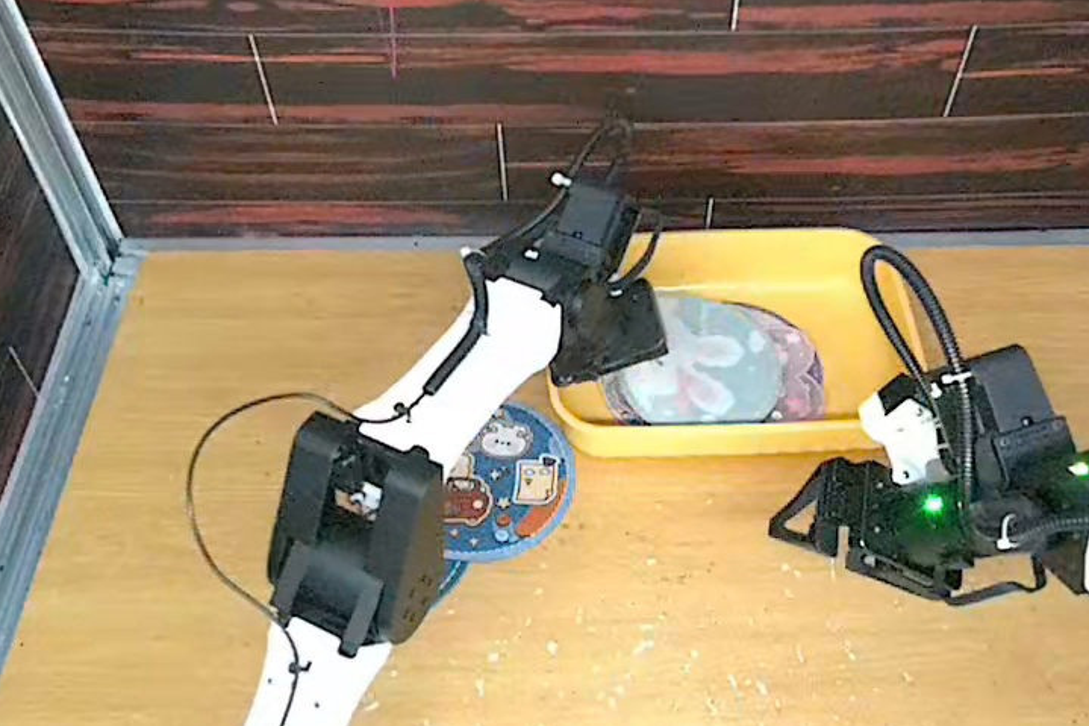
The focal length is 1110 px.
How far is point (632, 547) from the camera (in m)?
0.99
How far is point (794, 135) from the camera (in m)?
1.12
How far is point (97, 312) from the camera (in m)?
1.21
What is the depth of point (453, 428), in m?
0.68
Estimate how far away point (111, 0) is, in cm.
100.6
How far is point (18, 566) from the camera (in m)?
1.00
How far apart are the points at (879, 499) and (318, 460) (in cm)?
37.1
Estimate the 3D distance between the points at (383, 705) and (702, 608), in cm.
27.6
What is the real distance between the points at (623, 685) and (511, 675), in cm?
9.3
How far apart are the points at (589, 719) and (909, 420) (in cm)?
34.7
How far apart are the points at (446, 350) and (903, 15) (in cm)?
57.5
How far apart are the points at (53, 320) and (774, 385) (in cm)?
76.4
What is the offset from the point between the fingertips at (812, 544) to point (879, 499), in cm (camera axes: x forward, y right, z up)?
-9.2, 2.6, 4.7
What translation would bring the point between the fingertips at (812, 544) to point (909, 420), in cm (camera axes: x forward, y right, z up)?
-5.3, 5.8, 9.8
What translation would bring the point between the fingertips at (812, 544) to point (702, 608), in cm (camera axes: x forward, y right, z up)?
10.6, -7.2, -7.3
